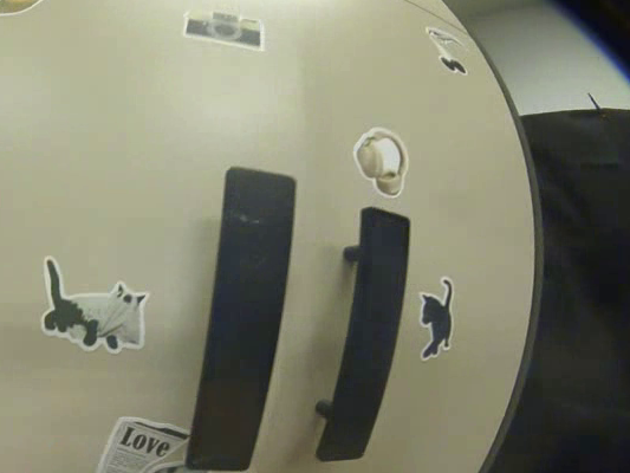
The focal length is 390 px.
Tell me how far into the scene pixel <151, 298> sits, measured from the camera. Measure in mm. 159
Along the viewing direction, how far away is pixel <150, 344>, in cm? 15.6
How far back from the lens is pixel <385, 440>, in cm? 22.5
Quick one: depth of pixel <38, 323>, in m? 0.131
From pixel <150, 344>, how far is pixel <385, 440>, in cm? 17.8
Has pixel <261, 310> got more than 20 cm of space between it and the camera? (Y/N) N
